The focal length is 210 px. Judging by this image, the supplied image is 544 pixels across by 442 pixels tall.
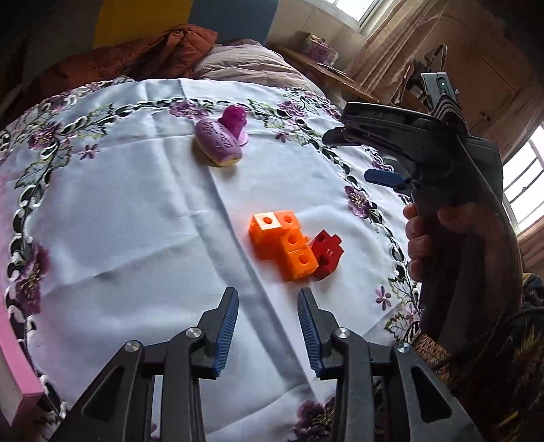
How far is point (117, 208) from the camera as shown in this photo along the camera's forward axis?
0.477ft

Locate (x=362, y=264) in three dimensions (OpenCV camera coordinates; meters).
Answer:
(0.110, 0.031, 0.222)

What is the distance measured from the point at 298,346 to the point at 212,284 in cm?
8.4

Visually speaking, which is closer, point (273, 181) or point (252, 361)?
point (252, 361)

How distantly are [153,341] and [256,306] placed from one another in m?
0.08

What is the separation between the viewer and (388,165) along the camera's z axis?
422 mm

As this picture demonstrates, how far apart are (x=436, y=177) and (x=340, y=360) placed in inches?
5.05

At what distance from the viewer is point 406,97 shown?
128.4 cm

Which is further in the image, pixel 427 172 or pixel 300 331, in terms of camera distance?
pixel 300 331

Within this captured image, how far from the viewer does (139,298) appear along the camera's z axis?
0.404ft

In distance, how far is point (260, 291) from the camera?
16.2 cm

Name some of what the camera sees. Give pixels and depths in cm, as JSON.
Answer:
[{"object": "white embroidered tablecloth", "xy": [136, 221], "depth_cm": 14.8}, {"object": "orange interlocking plastic cubes", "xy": [284, 245], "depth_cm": 17.2}]

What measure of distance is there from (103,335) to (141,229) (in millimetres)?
89

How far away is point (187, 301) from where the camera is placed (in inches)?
5.40

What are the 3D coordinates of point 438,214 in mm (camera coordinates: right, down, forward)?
(118, -16, 108)

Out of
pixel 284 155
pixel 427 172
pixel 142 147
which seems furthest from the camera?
pixel 284 155

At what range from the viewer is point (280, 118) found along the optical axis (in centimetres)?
32.5

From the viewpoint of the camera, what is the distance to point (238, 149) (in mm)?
210
